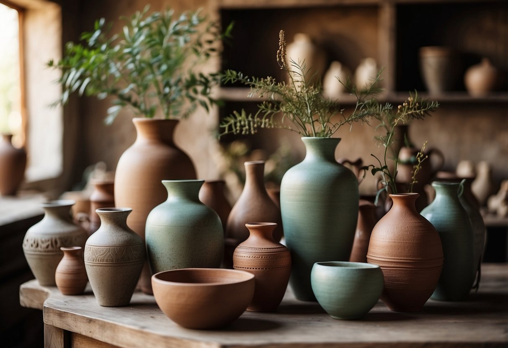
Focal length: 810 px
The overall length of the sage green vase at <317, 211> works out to 1 foot.
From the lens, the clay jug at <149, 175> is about 6 feet away.
